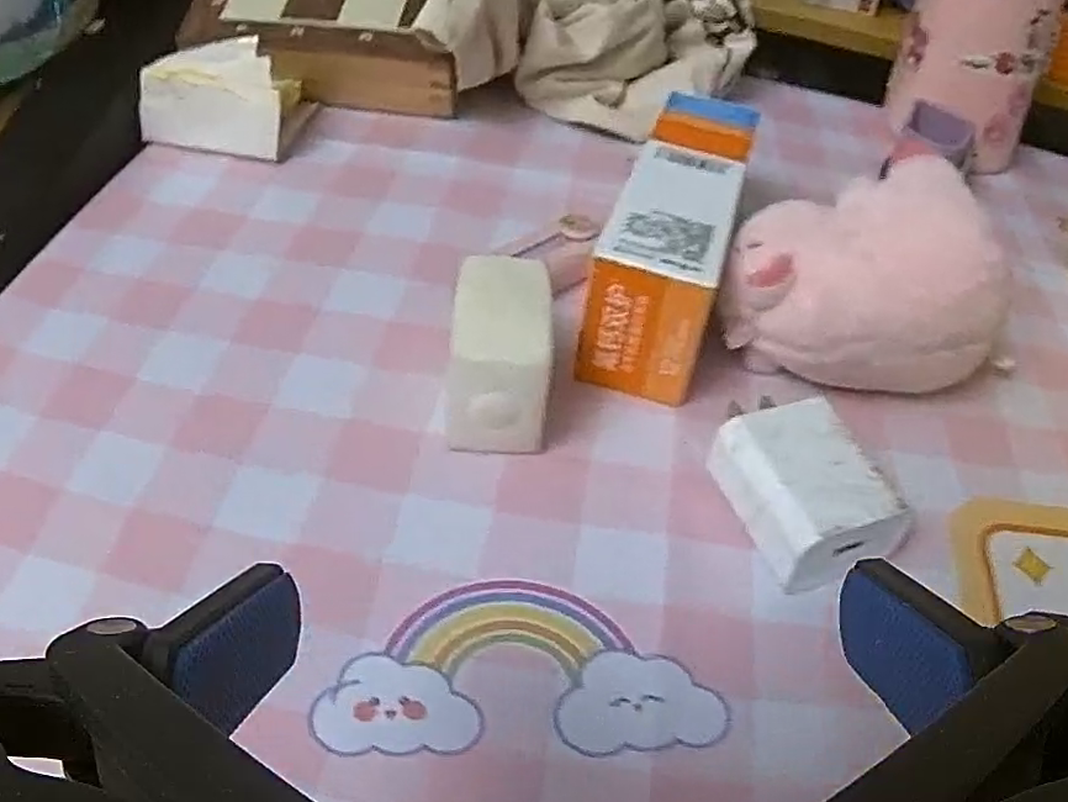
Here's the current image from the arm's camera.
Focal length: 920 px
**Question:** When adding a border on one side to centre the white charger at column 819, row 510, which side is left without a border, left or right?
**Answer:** left

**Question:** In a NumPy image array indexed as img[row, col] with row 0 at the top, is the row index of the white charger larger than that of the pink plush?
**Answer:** yes

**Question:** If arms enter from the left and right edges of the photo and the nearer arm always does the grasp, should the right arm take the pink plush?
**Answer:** yes

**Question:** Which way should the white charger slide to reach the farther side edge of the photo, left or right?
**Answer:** left

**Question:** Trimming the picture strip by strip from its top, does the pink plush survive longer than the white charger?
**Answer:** no

